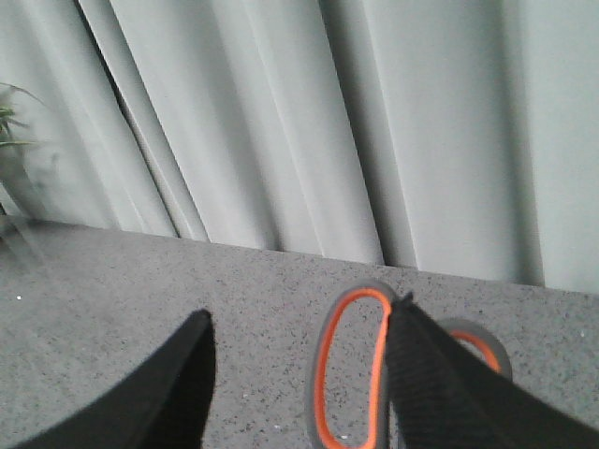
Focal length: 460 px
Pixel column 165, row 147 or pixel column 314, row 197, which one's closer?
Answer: pixel column 314, row 197
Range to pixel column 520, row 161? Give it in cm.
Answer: 39.3 cm
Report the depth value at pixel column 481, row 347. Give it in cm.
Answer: 18.1 cm
